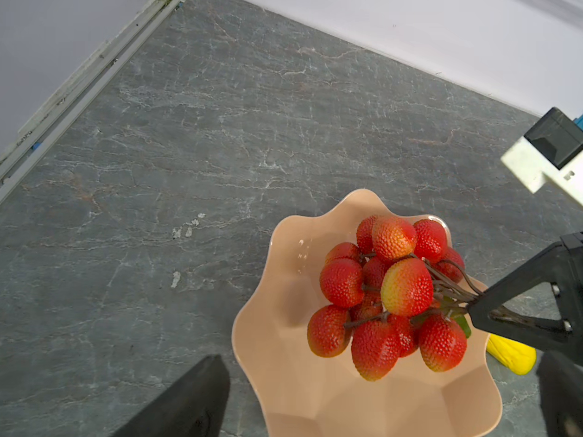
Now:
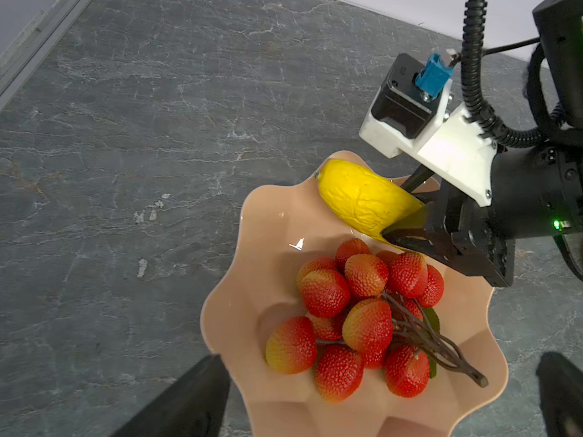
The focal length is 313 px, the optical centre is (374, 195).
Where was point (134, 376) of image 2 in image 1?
[160, 379]
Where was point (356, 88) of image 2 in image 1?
[376, 130]
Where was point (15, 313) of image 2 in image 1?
[65, 310]
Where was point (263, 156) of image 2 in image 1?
[289, 186]
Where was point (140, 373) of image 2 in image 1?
[166, 377]
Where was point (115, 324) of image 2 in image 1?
[148, 329]
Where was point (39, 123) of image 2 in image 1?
[99, 141]
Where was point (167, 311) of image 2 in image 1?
[194, 322]
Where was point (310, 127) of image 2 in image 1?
[332, 162]
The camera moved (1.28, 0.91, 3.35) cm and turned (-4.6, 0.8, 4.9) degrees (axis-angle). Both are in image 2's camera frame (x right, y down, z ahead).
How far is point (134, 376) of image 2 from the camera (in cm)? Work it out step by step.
In image 1: (160, 379)
Lens distortion: small, but non-square pixels can throw off triangulation
Depth ≈ 24.2 cm
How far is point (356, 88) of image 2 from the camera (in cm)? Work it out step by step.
In image 1: (376, 130)
Lens distortion: small, but non-square pixels can throw off triangulation
Depth ≈ 46.3 cm
